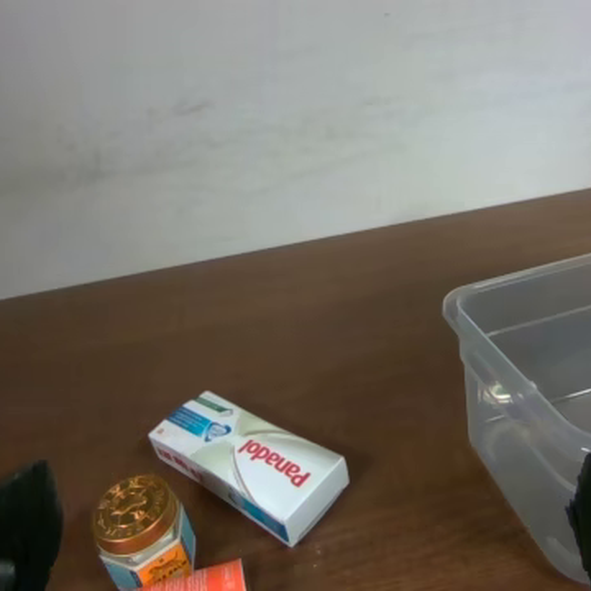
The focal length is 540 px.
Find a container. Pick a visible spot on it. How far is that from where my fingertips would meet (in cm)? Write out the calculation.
Where the fingertips would meet: at (316, 486), depth ≈ 9.5 cm
Container: at (143, 531), depth ≈ 23.9 cm
Ahead = object depth − fingertip depth = 23.9 − 9.5 = 14.4 cm
Right of the fingertips ≈ -7.9 cm
Down from the fingertips ≈ 7.1 cm
Distance = √(ahead² + right² + down²) = √(14.4² + (-7.9)² + 7.1²) = 17.9 cm
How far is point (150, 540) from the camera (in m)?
0.24
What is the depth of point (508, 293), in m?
0.31
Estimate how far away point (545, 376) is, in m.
0.34
